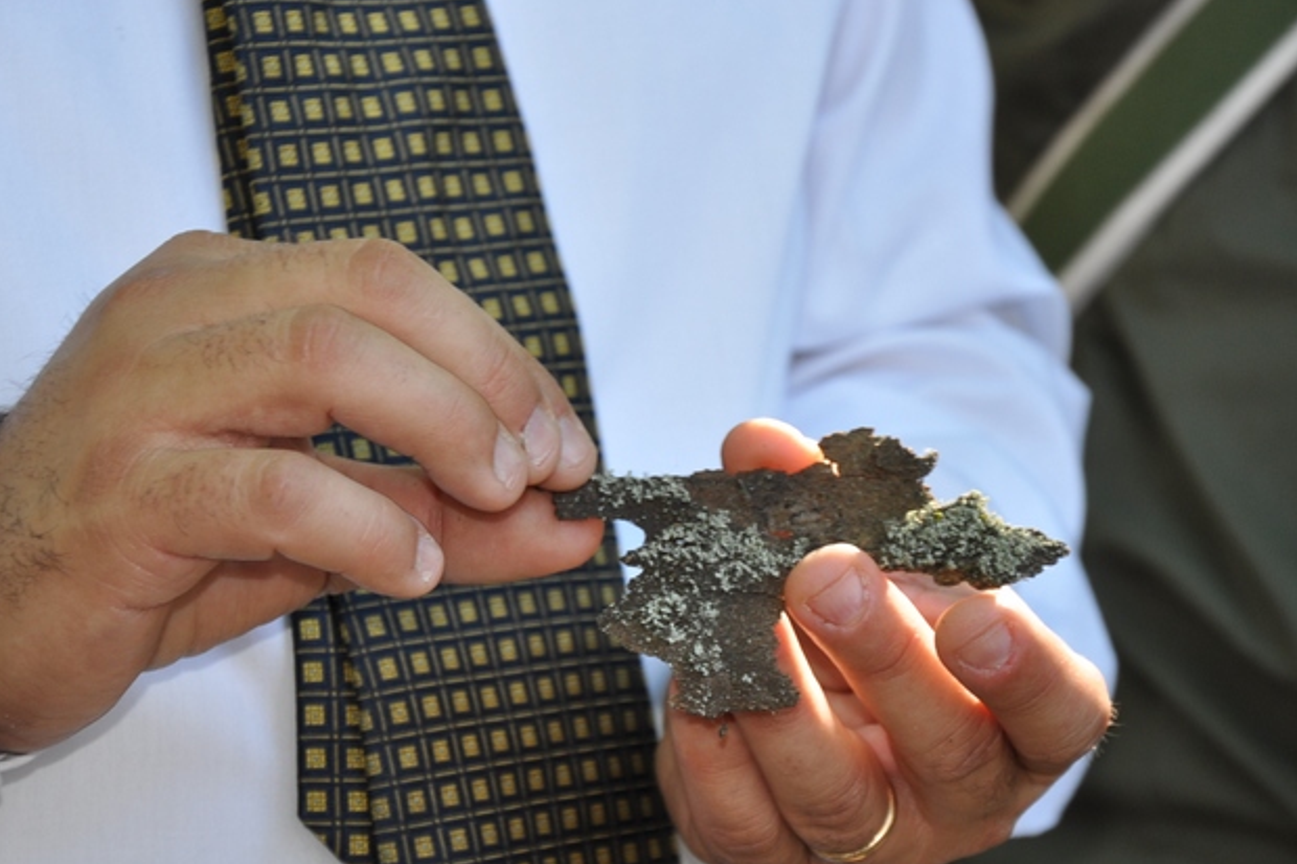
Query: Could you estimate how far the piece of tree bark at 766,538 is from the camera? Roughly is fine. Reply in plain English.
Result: Judging by eye, the piece of tree bark at 766,538 is 397 millimeters from the camera.
